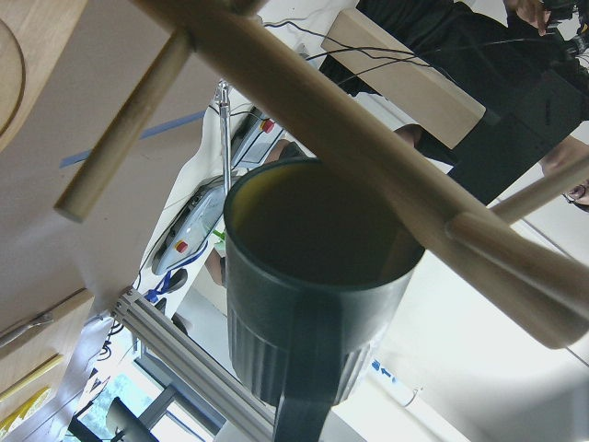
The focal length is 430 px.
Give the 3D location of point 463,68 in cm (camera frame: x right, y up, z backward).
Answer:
(50.7, 46.7, -128.9)

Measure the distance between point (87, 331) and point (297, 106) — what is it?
68.9cm

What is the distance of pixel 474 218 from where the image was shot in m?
0.140

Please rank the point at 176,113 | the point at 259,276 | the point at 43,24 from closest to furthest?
the point at 259,276 < the point at 43,24 < the point at 176,113

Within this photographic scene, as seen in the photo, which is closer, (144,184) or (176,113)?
(176,113)

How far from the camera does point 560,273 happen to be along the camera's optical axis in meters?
0.112

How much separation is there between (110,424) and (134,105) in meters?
1.588

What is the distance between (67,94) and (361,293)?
26.3 centimetres

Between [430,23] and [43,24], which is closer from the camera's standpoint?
[43,24]

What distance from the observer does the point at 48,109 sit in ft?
0.963

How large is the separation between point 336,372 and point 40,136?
278 millimetres

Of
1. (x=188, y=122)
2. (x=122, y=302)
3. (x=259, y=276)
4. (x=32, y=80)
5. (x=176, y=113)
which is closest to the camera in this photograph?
(x=259, y=276)

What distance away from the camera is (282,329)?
0.507 ft

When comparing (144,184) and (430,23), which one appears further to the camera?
(430,23)

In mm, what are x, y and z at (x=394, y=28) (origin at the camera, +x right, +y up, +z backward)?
(291, 572, -1253)

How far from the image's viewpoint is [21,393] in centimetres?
60.3

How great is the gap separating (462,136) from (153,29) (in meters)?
0.812

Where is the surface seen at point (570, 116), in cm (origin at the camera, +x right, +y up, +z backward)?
(55.1, 21.4, -85.3)

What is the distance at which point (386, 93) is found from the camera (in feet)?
3.284

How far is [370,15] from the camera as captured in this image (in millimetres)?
1230

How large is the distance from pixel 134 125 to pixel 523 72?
4.522 ft

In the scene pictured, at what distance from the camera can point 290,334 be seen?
15.3cm

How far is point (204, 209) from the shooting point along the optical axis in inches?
41.48
